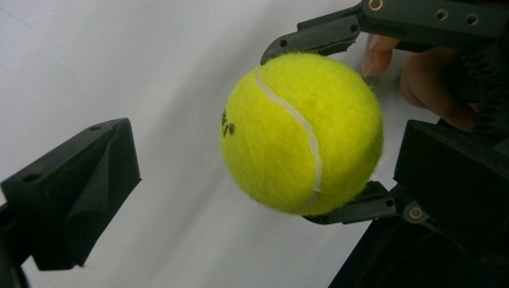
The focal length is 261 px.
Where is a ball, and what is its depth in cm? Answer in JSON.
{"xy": [303, 133], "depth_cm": 8.4}
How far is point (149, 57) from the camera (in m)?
0.170
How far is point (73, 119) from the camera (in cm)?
16.9
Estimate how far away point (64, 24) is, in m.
0.161
